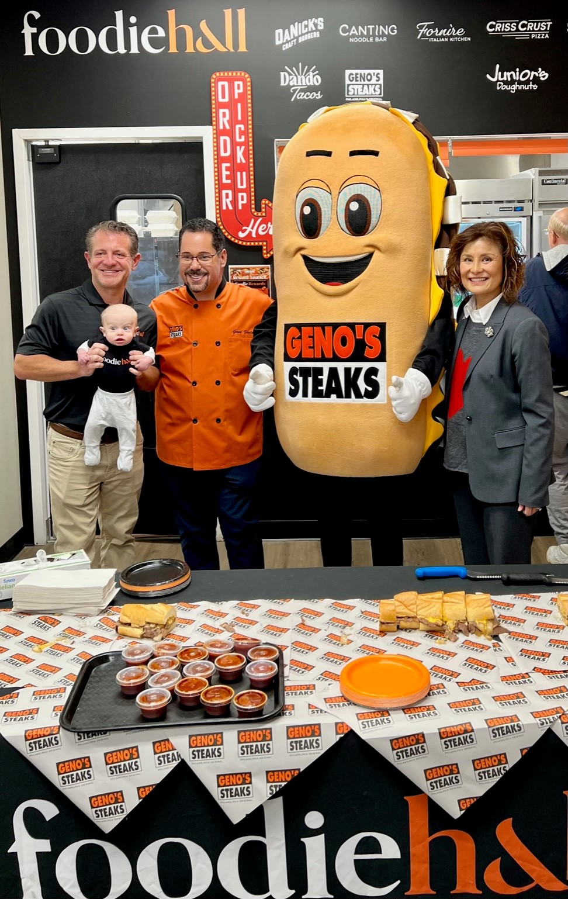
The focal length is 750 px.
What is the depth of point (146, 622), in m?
1.545
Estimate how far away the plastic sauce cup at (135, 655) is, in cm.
141.5
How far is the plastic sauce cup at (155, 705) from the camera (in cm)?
124.2
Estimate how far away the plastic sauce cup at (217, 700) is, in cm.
124.9
